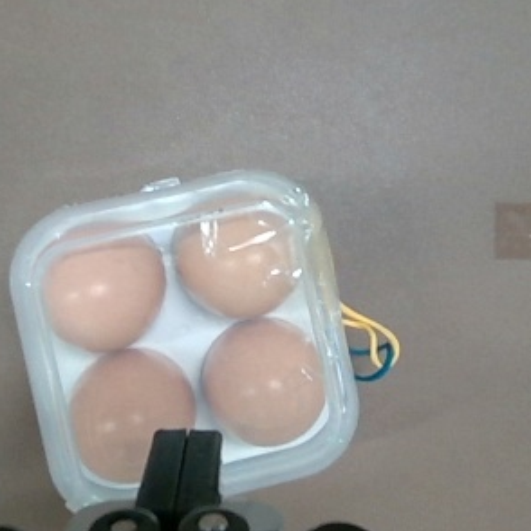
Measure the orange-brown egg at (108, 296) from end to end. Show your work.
Real size: about 4.0 cm
Edge pixels: (48, 311), (165, 282)
Apparent size = sqrt((165 - 48)^2 + (311 - 282)^2) = 121 px
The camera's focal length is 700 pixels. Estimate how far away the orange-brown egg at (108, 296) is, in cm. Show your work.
Depth = focal length * real size / apparent size = 700 * 4.0 / 121 = 23.1 cm
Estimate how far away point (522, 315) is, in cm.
28.1
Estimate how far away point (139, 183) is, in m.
0.274
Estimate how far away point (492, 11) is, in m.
0.290
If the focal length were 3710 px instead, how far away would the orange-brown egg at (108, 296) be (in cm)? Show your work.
Depth = focal length * real size / apparent size = 3710 * 4.0 / 121 = 122.6 cm
